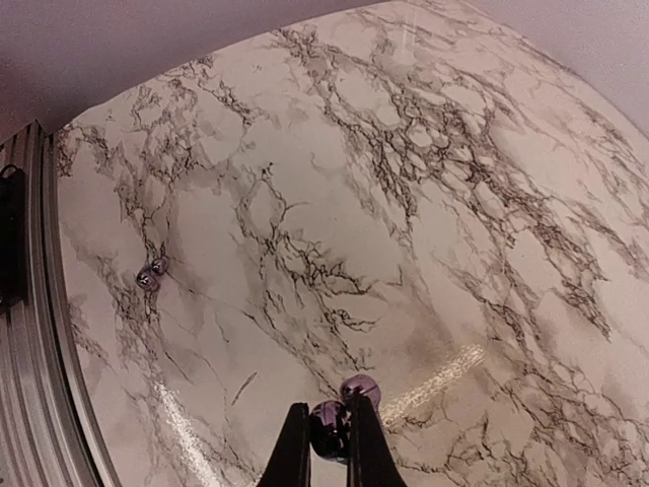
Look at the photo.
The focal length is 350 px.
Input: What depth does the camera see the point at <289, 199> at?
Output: Estimated at 29.3 centimeters.
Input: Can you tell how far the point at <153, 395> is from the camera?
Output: 21.8 centimeters from the camera.
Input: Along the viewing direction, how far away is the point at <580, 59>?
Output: 36.8 centimeters from the camera.
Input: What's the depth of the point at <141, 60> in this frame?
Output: 44.1 centimeters, roughly.
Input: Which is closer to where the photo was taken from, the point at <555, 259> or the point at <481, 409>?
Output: The point at <481, 409> is nearer.
